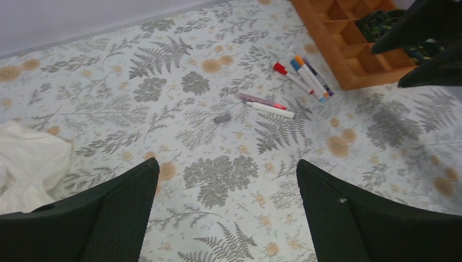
**Question:** how far is the white pen at (260, 106) in front of gripper along the direction its pointing
[cm] Return JSON.
**Answer:** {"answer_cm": 26.5}

**Question:** Estimate the distance between the fingertips and the white cloth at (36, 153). [cm] Return JSON.
**Answer:** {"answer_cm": 38.4}

**Question:** Operator check: the white pen at (260, 106) left or right of TCP? Return JSON.
**Answer:** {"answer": "right"}

